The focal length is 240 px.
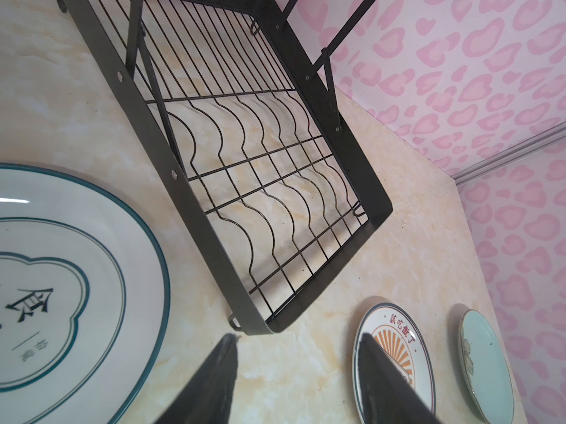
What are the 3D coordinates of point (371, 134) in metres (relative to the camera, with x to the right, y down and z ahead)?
(0.218, -0.180, 0.570)

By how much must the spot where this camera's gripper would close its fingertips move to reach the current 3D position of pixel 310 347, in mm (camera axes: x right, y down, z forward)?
(30, 103, 194)

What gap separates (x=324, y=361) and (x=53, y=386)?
0.249 metres

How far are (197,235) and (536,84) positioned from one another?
32.49 inches

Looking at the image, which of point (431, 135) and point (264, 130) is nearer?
point (264, 130)

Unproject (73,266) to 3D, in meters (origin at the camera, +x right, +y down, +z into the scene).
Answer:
(-0.164, 0.040, 0.197)

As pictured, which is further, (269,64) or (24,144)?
(269,64)

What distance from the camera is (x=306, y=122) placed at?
15.91 inches

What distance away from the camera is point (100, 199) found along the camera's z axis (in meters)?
0.209

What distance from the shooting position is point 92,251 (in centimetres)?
20.6

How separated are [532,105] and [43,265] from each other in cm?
97.3

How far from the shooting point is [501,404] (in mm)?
446

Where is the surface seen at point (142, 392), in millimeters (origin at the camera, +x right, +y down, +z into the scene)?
(-112, 135, 196)

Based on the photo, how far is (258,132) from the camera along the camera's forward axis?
328mm

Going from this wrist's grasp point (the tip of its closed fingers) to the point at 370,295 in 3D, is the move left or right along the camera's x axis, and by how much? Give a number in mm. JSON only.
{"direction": "right", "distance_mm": 137}

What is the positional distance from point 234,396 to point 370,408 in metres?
0.196

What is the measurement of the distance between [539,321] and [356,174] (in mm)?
660

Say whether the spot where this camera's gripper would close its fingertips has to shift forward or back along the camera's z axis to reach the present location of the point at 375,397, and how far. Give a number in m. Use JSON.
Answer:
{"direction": "back", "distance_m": 0.022}

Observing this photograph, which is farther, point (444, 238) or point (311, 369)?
point (444, 238)

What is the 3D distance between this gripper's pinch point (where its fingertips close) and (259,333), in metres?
0.125

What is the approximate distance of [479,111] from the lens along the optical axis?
0.614 metres

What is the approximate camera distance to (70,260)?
0.648 feet

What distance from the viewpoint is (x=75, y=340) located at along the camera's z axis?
0.184 meters

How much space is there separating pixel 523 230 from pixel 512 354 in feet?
1.067

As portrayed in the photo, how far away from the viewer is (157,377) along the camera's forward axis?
0.204 meters

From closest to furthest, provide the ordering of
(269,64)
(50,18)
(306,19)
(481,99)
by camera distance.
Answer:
(50,18) < (269,64) < (306,19) < (481,99)

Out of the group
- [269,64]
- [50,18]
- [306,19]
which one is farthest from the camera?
[306,19]
